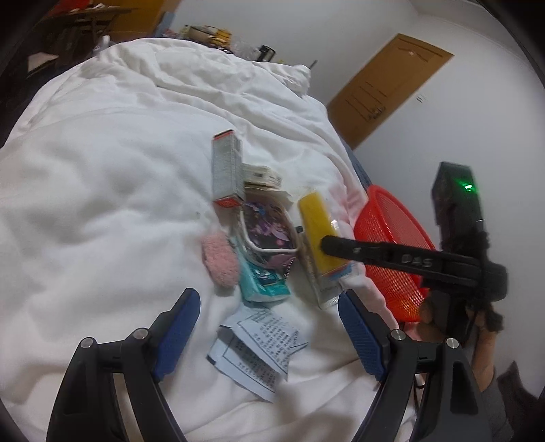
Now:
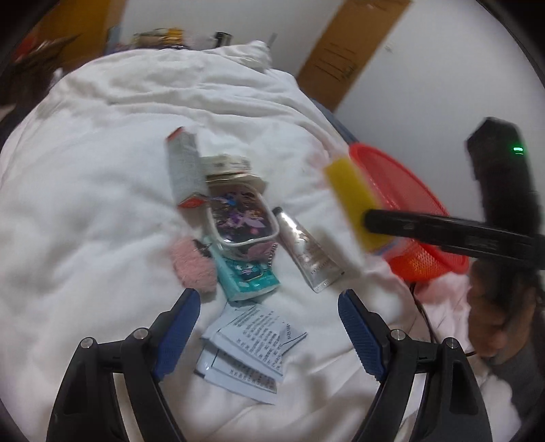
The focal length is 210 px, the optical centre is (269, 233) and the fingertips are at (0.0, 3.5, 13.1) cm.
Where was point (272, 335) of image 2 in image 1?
[284, 336]
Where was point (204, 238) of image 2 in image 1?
[231, 238]
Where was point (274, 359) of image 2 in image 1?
[283, 358]
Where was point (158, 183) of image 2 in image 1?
[202, 175]
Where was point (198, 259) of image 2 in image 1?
[229, 254]
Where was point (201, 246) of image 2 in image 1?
[231, 244]
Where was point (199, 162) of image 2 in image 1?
[241, 167]
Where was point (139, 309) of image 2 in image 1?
[168, 286]
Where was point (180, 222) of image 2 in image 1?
[212, 217]
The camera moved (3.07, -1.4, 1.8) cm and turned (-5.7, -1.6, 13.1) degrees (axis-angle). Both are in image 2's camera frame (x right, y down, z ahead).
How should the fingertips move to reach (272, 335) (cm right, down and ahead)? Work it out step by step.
In image 1: (284, 336)
Lens distortion: too large to triangulate
Depth by eye ≈ 14.3 cm
Right of the camera ≈ 0.2 cm
Down from the camera ≈ 7.6 cm
From the fingertips = (right, down, depth) - fingertips = (0.2, 7.6, 14.3) - (0.0, 3.5, 13.1) = (0.2, 4.1, 1.2) cm
Is that point where the fingertips would close? no
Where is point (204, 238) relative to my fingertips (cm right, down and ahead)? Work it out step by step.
In image 1: (231, 238)
Lens distortion: small
With the camera's turn undone = (231, 238) rotated by (5.7, 1.6, -13.1) degrees = (237, 225)
Parallax in x = 237 - 204 = 33 px
Pixels from centre = 237 - 269 = -32 px
Depth = (focal length × move right - pixels from centre × move ahead) / parallax = (210 × 3.07 - (-32) × 1.8) / 33 = (644.7 - (-57.6)) / 33 = 702.3 / 33 = 21.3 cm
Right of the camera ≈ -6.8 cm
Down from the camera ≈ 0.5 cm
From the fingertips = (right, down, depth) - fingertips = (-6.8, 0.5, 21.3) - (0.0, 3.5, 13.1) = (-6.8, -3.0, 8.2) cm
Is that point where the fingertips would close? no
